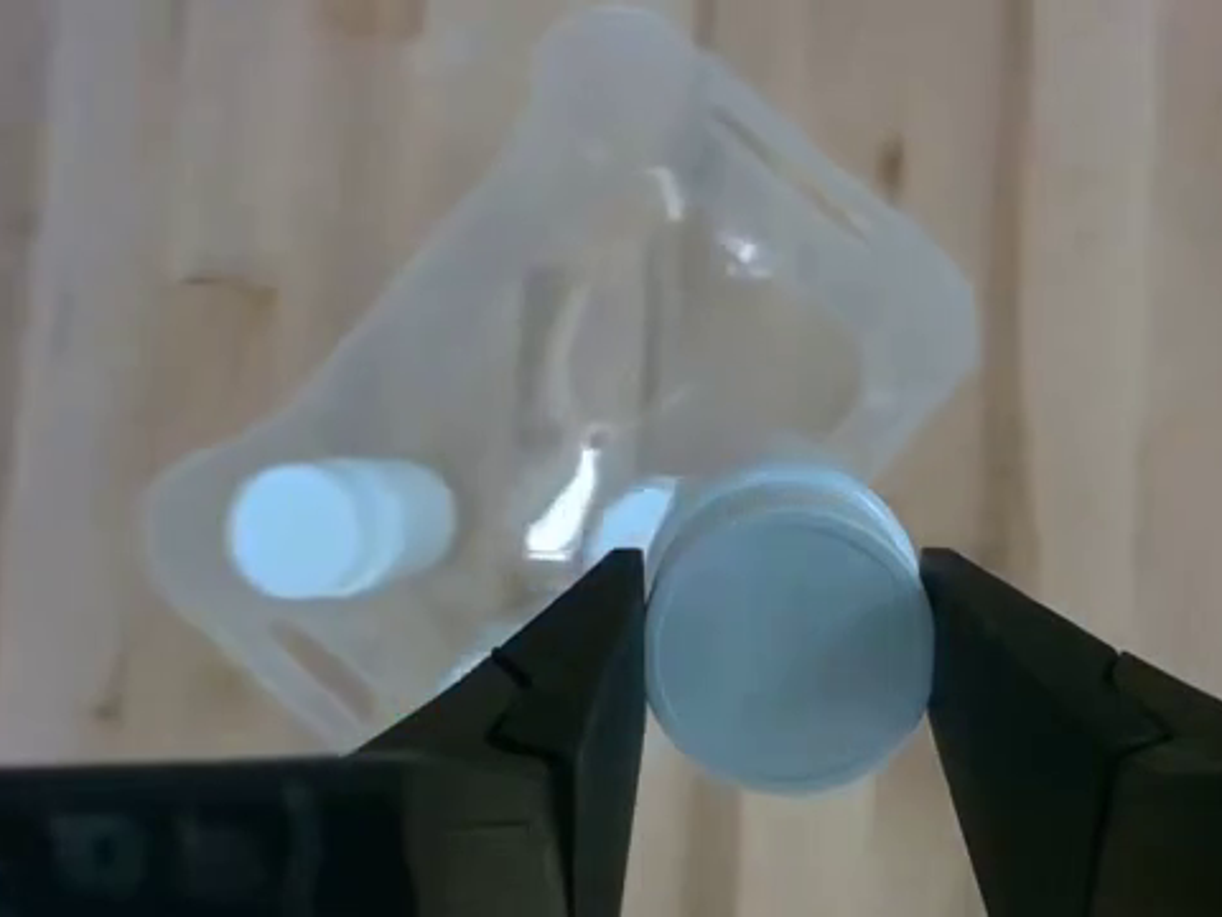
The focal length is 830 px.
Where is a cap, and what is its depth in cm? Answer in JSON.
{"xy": [782, 546], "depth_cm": 9.3}
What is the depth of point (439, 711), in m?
0.07
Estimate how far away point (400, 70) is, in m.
0.30
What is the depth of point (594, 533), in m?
0.29
